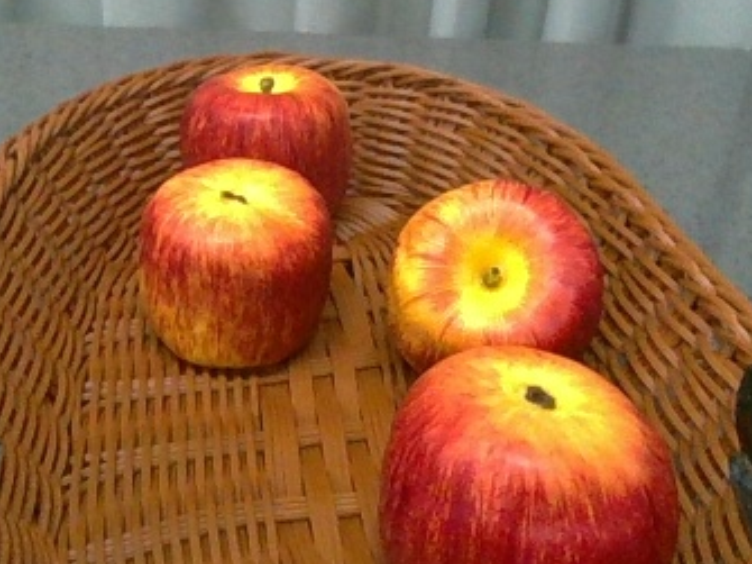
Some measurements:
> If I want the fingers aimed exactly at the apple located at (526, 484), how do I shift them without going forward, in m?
You'd go 0.047 m right and 0.079 m down.
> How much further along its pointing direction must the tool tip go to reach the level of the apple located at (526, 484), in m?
Approximately 0.056 m.
